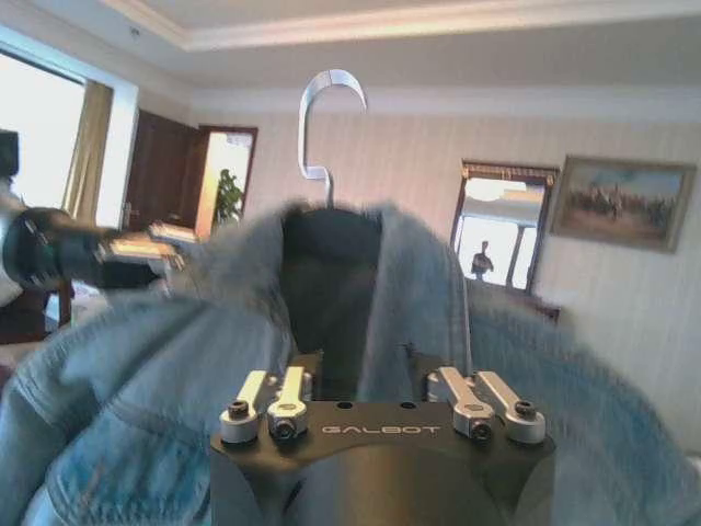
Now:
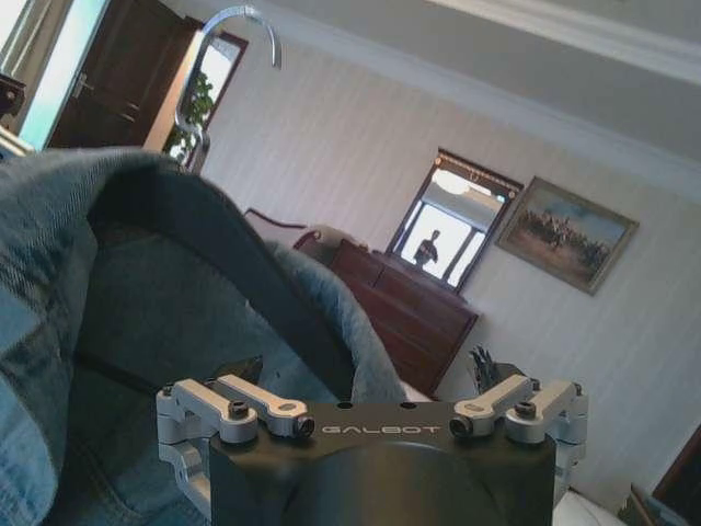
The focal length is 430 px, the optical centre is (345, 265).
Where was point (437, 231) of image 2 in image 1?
[485, 241]
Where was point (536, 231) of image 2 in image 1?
[588, 208]
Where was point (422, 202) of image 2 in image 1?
[462, 217]
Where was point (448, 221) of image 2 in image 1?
[494, 228]
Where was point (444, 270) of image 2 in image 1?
[505, 276]
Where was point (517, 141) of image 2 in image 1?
[537, 130]
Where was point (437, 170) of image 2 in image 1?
[467, 182]
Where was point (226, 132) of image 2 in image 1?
[260, 212]
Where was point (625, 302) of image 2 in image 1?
out of view
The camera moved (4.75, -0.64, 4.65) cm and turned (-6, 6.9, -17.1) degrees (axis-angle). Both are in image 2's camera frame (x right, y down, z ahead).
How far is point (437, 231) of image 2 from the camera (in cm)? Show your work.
In image 1: (485, 241)
Lens distortion: small
Without the rotation = (485, 241) rotated by (6, -6.9, 17.1) degrees = (438, 231)
Disparity in x = 438 - 437 = 1 px, too small to triangulate
Estimated depth ≈ 357.3 cm
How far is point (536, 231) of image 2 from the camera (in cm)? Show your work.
In image 1: (588, 208)
Lens distortion: small
Without the rotation = (588, 208) rotated by (6, -6.9, 17.1) degrees = (538, 230)
Disparity in x = 538 - 536 = 2 px, too small to triangulate
Estimated depth ≈ 331.7 cm
